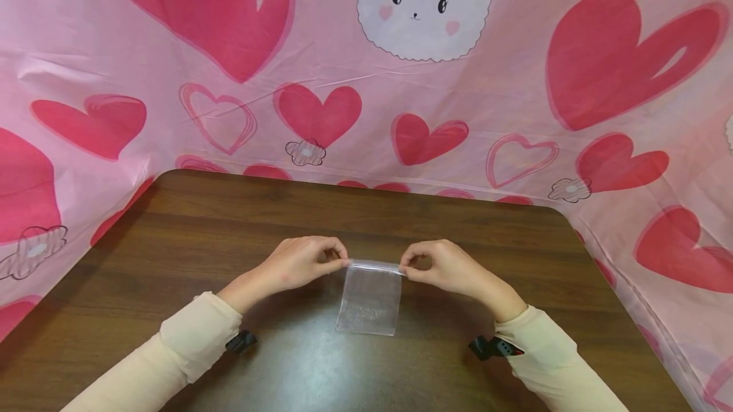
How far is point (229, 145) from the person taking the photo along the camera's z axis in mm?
573

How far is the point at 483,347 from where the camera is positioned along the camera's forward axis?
1.163 feet

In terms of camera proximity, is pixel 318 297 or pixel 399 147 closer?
pixel 318 297

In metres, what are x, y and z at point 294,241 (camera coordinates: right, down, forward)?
(-0.103, 0.059, 0.379)

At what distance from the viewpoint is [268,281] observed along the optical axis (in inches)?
13.13

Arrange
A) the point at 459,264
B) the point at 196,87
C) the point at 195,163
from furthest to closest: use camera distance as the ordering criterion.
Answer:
the point at 195,163 > the point at 196,87 > the point at 459,264

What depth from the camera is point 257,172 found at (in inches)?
25.29

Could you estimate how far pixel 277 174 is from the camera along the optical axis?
2.115 feet

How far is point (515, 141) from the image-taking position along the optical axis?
54.1cm

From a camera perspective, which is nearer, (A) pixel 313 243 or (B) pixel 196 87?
(A) pixel 313 243

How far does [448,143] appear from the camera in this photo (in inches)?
21.31

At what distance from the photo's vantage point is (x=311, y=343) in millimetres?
406

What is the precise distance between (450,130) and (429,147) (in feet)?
0.18

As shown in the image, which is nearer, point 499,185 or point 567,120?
point 567,120

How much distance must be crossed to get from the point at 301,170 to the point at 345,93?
23.5cm

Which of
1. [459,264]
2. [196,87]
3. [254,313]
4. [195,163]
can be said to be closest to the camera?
[459,264]

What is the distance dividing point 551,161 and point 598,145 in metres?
0.08

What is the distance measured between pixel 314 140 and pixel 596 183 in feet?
2.09

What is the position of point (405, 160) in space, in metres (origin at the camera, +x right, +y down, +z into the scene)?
(0.083, -0.106, 0.577)

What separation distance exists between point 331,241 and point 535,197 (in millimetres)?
562

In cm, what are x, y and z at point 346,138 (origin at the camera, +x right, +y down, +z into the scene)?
(-4.3, -15.2, 54.4)

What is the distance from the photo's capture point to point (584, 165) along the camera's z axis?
0.58 metres

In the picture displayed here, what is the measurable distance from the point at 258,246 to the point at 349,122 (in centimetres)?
31.9
